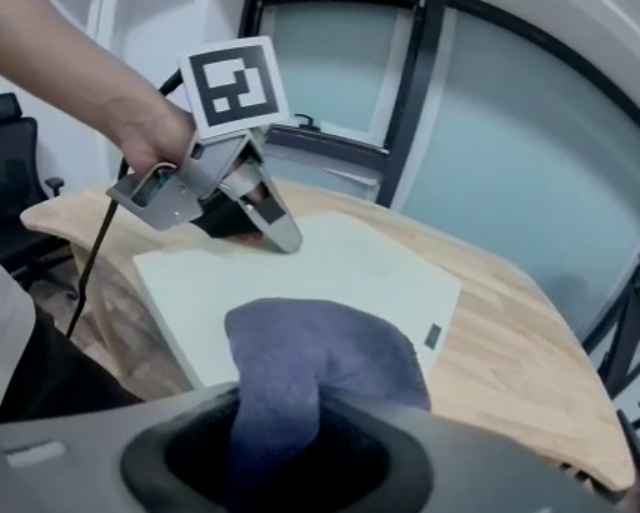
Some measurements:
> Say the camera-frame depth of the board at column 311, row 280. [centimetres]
20.6 cm.
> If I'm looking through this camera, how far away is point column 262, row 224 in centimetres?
19.4 cm.
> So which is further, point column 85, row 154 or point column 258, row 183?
Point column 85, row 154.
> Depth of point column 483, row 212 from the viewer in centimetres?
104.8 cm.
